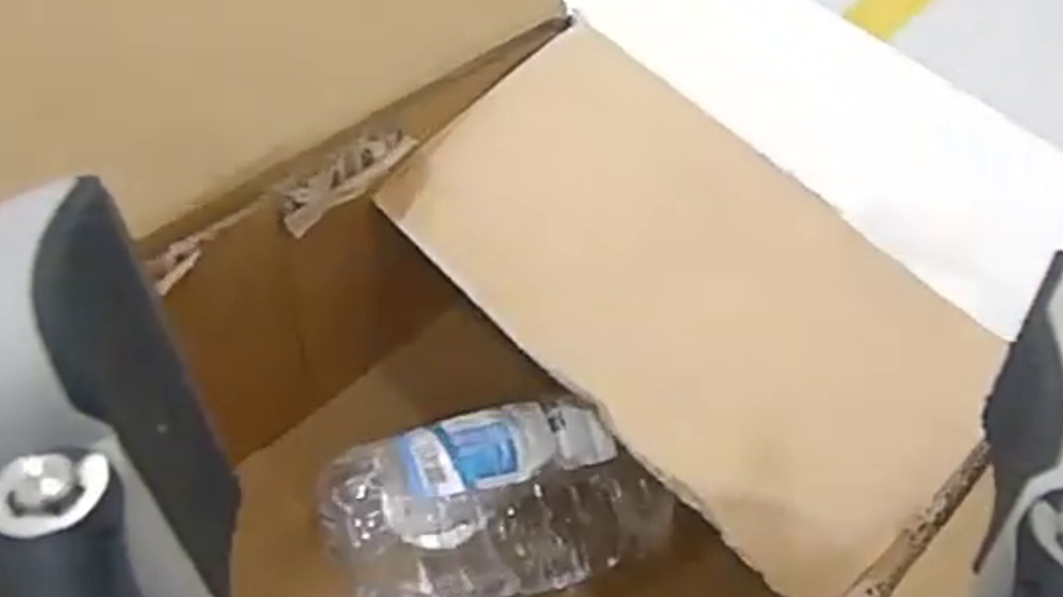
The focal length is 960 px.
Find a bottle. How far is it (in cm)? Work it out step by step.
Pixel: (495, 503)
Endpoints: (470, 412), (519, 595)
Size in the image = sqrt((519 - 470)^2 + (595 - 412)^2) = 189 px
Physical size: about 7.5 cm
Distance from the camera = focal length * physical size / size in the image = 960 * 7.5 / 189 = 38.1 cm
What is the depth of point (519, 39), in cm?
41.0
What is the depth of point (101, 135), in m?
0.326
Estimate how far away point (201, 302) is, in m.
0.353
